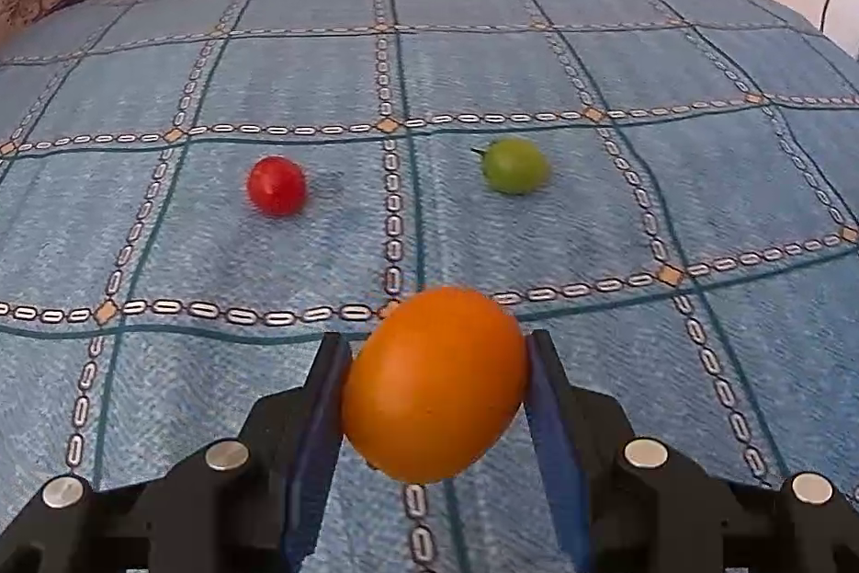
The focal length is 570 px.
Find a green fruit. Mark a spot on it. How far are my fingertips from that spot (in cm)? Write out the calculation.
Where the fingertips would meet: at (434, 350), depth ≈ 13.1 cm
Green fruit: at (515, 166), depth ≈ 26.8 cm
Forward = object depth - fingertip depth = 26.8 - 13.1 = 13.7 cm
Right of the fingertips ≈ 3.9 cm
Down from the fingertips ≈ -5.3 cm
Distance = √(forward² + right² + down²) = √(13.7² + 3.9² + (-5.3)²) = 15.2 cm
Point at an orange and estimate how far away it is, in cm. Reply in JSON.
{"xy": [434, 385], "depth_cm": 9.9}
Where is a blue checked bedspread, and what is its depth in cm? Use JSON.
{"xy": [72, 291], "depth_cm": 21.7}
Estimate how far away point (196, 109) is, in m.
0.320
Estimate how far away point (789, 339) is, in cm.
21.1
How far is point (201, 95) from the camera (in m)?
0.332
